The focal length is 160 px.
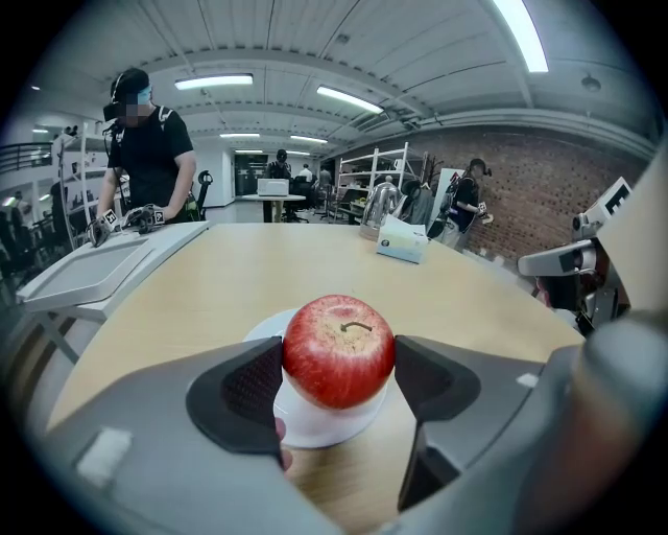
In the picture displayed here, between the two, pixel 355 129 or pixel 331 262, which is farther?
pixel 355 129

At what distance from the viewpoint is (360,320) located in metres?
0.09

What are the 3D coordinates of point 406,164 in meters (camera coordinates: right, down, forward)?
(1.351, -1.926, 2.637)

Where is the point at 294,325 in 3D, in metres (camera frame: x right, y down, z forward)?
(-0.025, 0.036, 0.086)

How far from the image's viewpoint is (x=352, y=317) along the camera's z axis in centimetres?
9.2

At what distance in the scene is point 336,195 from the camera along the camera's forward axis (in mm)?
4779

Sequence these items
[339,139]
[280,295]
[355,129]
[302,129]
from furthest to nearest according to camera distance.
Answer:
[339,139] > [302,129] > [355,129] > [280,295]

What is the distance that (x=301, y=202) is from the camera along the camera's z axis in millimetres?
3440

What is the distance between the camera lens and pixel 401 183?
2630 millimetres

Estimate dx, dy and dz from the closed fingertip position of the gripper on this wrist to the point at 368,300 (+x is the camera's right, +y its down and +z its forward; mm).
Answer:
(44, 8, 140)

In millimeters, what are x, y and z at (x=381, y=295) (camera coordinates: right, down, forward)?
(78, 56, 268)

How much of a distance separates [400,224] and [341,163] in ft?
16.41

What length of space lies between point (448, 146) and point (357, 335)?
3655mm

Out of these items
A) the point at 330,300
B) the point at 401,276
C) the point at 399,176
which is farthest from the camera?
the point at 399,176

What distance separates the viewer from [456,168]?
214.7cm

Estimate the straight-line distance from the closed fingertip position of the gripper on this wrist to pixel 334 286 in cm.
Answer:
16.6

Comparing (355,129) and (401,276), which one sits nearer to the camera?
(401,276)

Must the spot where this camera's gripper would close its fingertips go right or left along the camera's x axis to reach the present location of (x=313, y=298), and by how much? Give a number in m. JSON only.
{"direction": "left", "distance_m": 0.045}

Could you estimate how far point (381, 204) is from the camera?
52.0 centimetres

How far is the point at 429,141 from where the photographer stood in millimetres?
2465

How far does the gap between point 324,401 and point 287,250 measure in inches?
14.27

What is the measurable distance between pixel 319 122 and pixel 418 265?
197.68 inches

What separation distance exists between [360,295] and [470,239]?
9.604 feet

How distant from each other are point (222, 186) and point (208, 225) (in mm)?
5872

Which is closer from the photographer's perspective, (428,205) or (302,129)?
(428,205)

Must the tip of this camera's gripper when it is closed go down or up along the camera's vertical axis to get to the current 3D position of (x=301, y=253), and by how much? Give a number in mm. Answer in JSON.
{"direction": "up", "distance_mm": 78}

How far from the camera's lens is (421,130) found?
2492 millimetres
